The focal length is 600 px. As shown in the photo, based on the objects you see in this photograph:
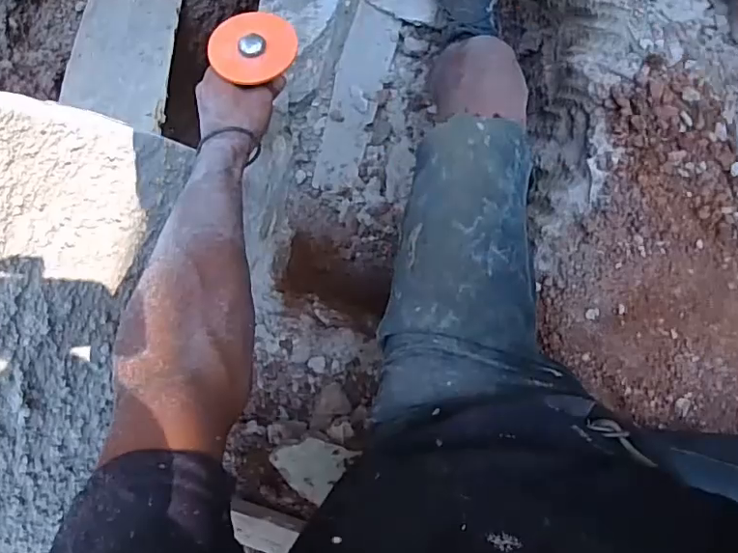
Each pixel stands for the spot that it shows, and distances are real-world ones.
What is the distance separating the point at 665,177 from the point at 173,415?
0.54 meters

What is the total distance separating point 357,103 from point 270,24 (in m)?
0.66

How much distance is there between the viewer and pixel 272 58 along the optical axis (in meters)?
0.49

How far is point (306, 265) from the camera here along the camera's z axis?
45.20 inches

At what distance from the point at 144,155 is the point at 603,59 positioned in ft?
1.64

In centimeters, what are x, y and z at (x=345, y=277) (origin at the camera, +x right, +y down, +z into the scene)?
(-4.4, 0.1, 114.1)

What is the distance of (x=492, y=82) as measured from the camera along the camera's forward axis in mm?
537

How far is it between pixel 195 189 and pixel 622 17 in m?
0.51

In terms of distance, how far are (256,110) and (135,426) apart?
0.33m

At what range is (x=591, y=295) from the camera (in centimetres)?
58.6

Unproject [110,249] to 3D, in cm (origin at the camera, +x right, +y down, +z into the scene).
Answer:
(-19.2, -2.7, 41.5)

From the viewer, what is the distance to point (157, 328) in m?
0.31

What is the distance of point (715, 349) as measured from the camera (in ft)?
1.75

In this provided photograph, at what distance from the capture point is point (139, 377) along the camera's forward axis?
28.1cm

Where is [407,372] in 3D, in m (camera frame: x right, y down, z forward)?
(0.032, 0.078, 0.478)

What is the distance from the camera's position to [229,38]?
19.22 inches

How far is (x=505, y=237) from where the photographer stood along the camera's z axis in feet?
1.66

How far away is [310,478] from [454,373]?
0.701ft
